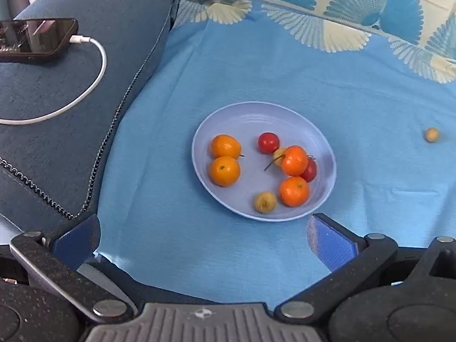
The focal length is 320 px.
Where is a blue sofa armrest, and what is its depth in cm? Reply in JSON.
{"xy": [27, 178], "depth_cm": 24.9}
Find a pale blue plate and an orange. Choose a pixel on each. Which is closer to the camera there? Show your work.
Pale blue plate: at (247, 120), depth ≈ 46.0 cm
Orange: at (225, 170), depth ≈ 37.8 cm
Depths: 37.8 < 46.0
Closer: orange
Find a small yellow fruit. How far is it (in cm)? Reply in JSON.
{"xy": [265, 201], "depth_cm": 36.5}
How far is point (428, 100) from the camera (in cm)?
54.1
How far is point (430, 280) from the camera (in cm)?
6.0
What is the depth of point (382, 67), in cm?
59.2
